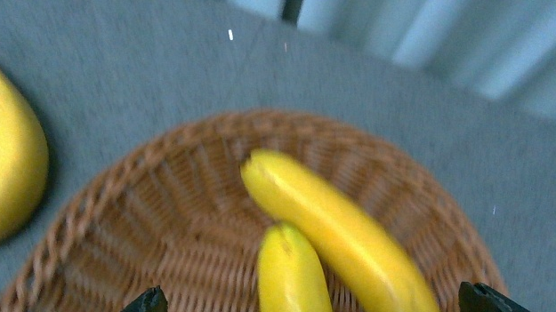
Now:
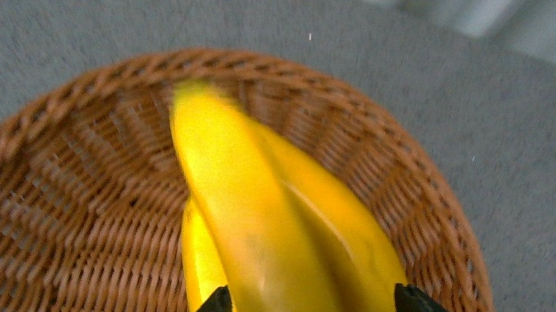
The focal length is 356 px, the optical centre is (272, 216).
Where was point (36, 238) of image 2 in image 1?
[122, 265]
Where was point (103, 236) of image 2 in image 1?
[172, 265]
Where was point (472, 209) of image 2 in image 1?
[494, 255]
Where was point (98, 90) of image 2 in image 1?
[185, 143]
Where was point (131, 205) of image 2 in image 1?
[196, 239]
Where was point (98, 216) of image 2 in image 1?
[168, 246]
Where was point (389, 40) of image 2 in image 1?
[417, 99]
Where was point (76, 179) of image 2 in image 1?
[156, 214]
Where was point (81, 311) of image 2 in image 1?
out of view
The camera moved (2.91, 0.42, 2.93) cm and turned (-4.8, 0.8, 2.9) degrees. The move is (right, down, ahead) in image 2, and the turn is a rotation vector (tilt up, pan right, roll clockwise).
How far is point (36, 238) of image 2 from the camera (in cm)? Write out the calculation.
Match in image 1: (122, 265)
Lens distortion: small
With the camera's turn undone = (122, 265) rotated by (4.8, -0.8, -2.9) degrees = (119, 243)
Disparity in x = 119 - 36 = 83 px
Pixels from centre = 119 - 272 = -153 px
Depth = (focal length * move right - pixels from centre * move ahead) / disparity = (356 * 2.91 - (-153) * 2.93) / 83 = (1035.96 - (-448.29)) / 83 = 1484.25 / 83 = 17.9 cm
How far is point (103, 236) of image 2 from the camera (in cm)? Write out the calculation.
Match in image 1: (172, 265)
Lens distortion: small
With the camera's turn undone = (172, 265) rotated by (4.8, -0.8, -2.9) degrees = (169, 240)
Disparity in x = 169 - 103 = 66 px
Pixels from centre = 169 - 272 = -103 px
Depth = (focal length * move right - pixels from centre * move ahead) / disparity = (356 * 2.91 - (-103) * 2.93) / 66 = (1035.96 - (-301.79)) / 66 = 1337.75 / 66 = 20.3 cm
